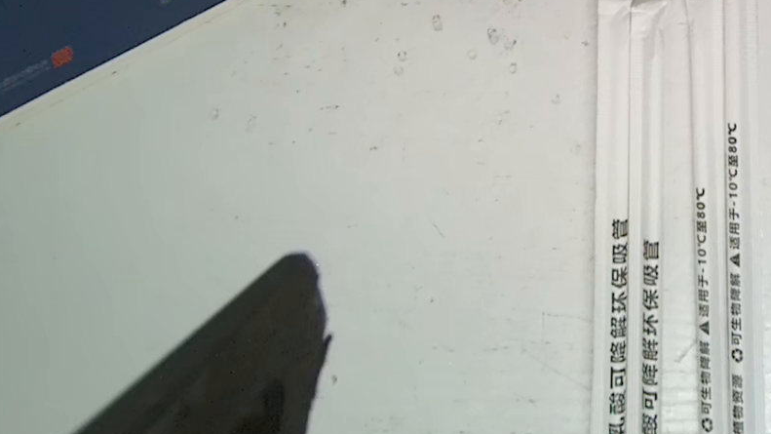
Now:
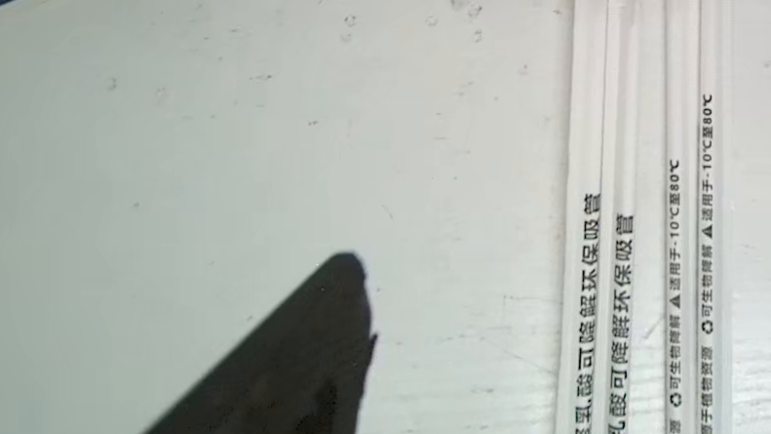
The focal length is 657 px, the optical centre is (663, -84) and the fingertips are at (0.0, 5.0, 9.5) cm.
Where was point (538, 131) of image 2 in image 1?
[569, 157]
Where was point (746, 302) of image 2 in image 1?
out of view
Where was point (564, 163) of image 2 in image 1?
[593, 188]
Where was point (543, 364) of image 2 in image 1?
[579, 380]
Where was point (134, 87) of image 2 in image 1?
[230, 117]
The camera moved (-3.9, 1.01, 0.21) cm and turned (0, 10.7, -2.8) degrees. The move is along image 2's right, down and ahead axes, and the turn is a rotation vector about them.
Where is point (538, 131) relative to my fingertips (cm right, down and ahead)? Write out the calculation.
Match in image 1: (569, 157)
Lens distortion: small
Without the rotation = (569, 157) rotated by (0, -10.7, 2.8) degrees = (426, 160)
Parallax in x = 426 − 538 = -112 px
Pixels from centre = 426 − 663 = -237 px
Depth = (focal length × move right − pixels from centre × move ahead) / parallax = (657 × (-3.9) − (-237) × 0.21) / (-112) = (-2562.3 − (-49.77)) / (-112) = -2512.53 / (-112) = 22.4 cm
Right of the camera ≈ -4.3 cm
Down from the camera ≈ 6.9 cm
Offset = (right, down, depth) − fingertips = (-4.3, 6.9, 22.4) − (0.0, 5.0, 9.5) = (-4.3, 1.9, 12.9) cm
Between the fingers? no
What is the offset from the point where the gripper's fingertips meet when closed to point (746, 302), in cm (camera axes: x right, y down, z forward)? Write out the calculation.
Match in image 1: out of view, so can't triangulate
Depth ≈ 23.4 cm
Right of the camera ≈ 3.0 cm
Down from the camera ≈ 12.9 cm
Offset = (right, down, depth) − fingertips = (3.0, 12.9, 23.4) − (0.0, 5.0, 9.5) = (3.0, 7.9, 13.9) cm
Between the fingers? no
